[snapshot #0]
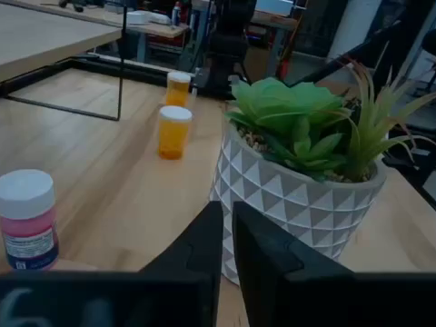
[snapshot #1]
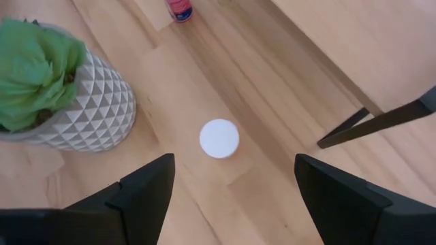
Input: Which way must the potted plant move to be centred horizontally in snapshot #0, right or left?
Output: left
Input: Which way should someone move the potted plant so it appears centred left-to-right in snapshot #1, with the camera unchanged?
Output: right
